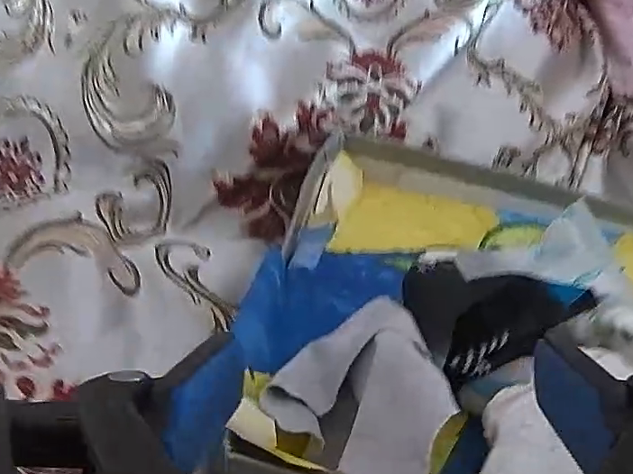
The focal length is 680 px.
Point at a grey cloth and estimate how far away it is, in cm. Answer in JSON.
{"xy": [369, 391], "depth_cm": 23.8}
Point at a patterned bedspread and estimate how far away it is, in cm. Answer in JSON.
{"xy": [3, 114], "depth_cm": 31.5}
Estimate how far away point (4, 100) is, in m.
0.318
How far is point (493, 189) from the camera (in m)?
0.438
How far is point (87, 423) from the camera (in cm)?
8.2
